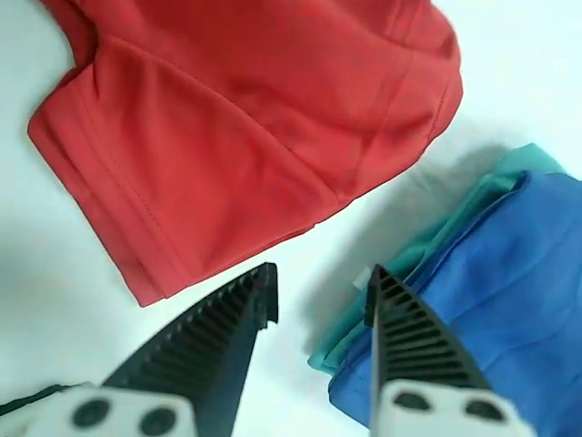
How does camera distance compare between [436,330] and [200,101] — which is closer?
[436,330]

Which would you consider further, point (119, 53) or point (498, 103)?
point (498, 103)

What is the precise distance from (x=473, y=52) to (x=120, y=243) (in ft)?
0.69

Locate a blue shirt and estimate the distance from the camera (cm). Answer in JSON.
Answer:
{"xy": [510, 273], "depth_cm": 19.0}

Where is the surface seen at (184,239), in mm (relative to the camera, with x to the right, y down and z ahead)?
(-58, 11, 207)

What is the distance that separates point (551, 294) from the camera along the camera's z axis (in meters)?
0.19

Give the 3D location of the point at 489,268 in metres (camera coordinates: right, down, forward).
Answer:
(0.089, 0.023, 0.192)

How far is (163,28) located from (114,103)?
4.1 cm

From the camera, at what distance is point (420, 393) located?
7.5 cm

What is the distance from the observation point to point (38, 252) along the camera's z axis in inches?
7.84

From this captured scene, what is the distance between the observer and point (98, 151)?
0.633ft

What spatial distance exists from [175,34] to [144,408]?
0.17 metres

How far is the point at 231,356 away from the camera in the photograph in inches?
3.71

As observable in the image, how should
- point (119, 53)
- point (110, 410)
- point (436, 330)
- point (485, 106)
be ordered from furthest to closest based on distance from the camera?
point (485, 106)
point (119, 53)
point (436, 330)
point (110, 410)

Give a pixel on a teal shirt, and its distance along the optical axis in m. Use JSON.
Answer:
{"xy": [418, 260], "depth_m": 0.215}

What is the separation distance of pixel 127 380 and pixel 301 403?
17.7 cm

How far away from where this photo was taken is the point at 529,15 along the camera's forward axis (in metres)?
0.23

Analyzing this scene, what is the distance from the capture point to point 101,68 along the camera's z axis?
185mm

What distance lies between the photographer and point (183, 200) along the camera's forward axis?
204mm
